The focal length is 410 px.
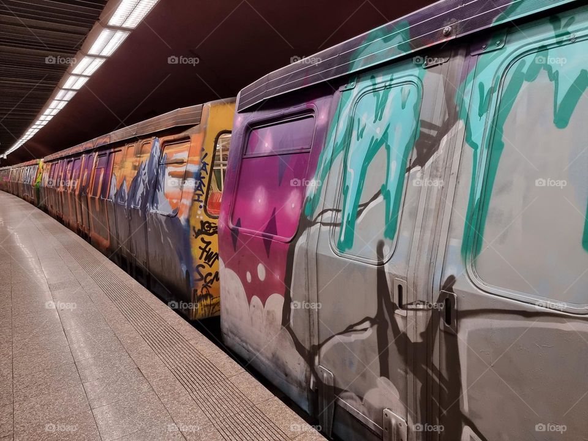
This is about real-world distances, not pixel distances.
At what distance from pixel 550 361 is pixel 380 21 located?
27.4 ft

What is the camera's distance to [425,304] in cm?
185

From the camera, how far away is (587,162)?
4.61 feet

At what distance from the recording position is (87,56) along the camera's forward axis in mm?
10078

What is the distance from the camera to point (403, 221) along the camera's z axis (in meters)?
2.03

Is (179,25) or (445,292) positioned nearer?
(445,292)

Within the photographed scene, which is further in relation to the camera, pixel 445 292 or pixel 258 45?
pixel 258 45

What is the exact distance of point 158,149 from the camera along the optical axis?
5.70m

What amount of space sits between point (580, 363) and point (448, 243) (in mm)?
633

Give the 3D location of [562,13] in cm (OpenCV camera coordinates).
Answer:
(98, -76, 151)

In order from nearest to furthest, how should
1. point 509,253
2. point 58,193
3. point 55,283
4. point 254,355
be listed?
point 509,253 < point 254,355 < point 55,283 < point 58,193

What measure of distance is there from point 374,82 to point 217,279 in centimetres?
329

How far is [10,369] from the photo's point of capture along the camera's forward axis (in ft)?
10.8

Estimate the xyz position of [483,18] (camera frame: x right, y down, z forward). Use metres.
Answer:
(0.79, -0.84, 1.73)

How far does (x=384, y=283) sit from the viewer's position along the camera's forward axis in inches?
81.7

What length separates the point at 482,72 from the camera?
1.76 metres

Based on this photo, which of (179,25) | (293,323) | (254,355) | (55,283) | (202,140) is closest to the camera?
(293,323)

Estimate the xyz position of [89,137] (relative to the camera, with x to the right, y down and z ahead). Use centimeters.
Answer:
(-1362, -552, 2745)

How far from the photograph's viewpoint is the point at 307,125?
285cm

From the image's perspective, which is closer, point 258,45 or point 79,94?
point 258,45

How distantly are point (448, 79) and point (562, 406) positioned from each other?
140 cm

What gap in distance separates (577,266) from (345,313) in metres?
1.23

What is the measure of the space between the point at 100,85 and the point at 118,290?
11.6m
